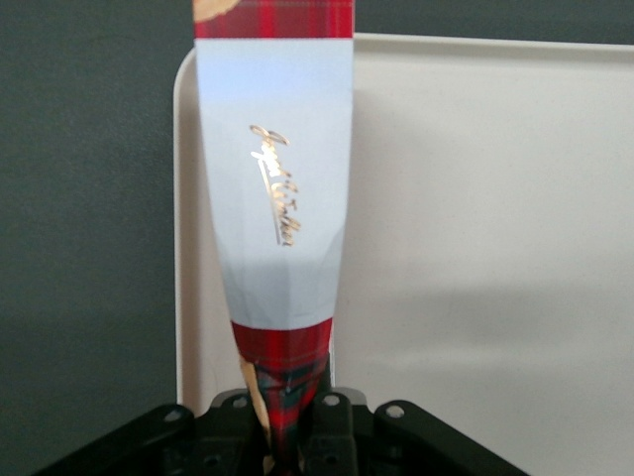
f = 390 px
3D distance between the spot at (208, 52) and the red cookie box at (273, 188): 32 mm
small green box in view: no
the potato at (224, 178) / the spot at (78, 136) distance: not found
